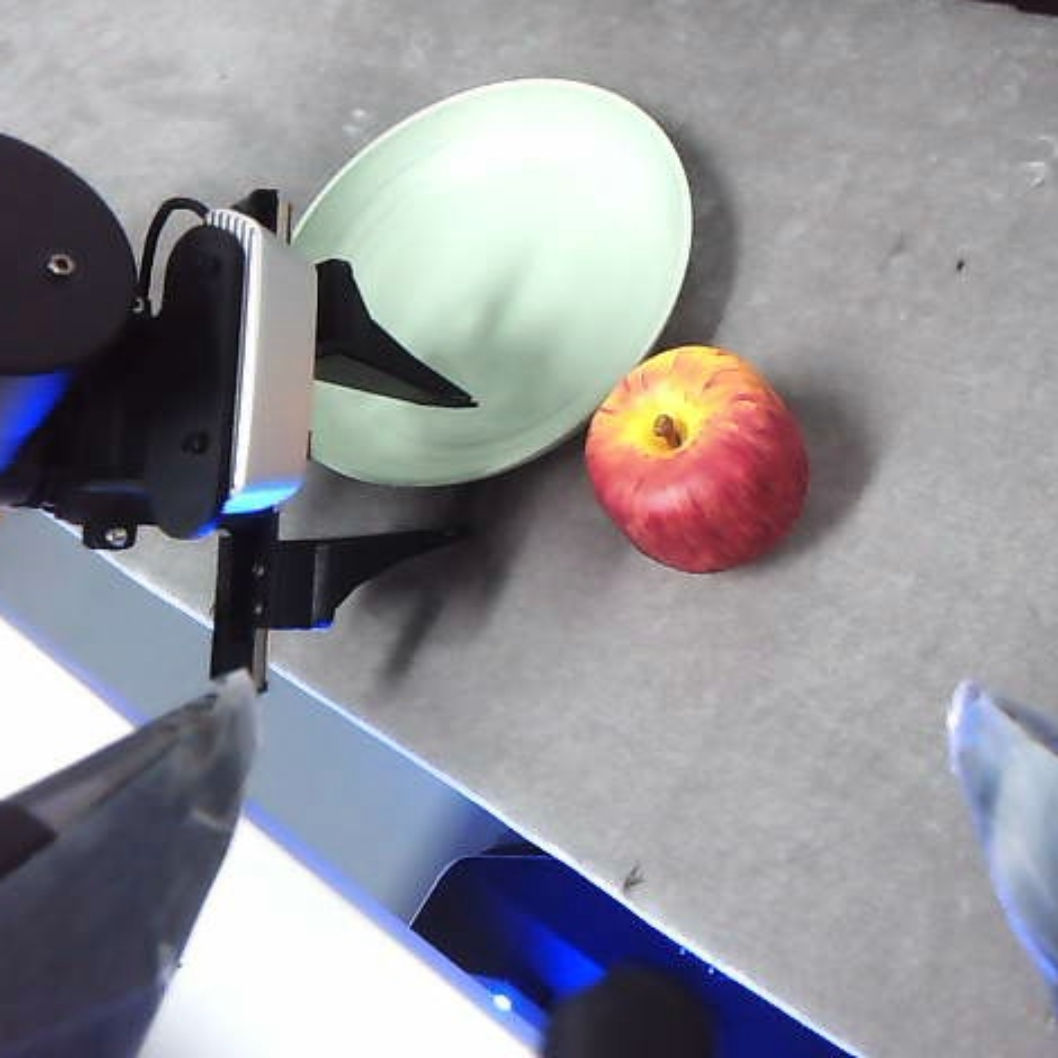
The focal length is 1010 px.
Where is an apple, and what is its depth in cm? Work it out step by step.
Pixel: (696, 462)
Edges: (620, 383), (778, 540)
Apparent size = √((778 − 620)² + (540 − 383)²) = 223 px
True size ≈ 7.3 cm
Distance from the camera = focal length × true size ÷ apparent size = 1010 × 7.3 ÷ 223 = 33.1 cm
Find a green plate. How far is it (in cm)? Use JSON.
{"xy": [512, 226], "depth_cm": 46.5}
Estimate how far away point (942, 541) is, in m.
0.341
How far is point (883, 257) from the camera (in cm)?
39.1
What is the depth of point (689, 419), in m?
0.319
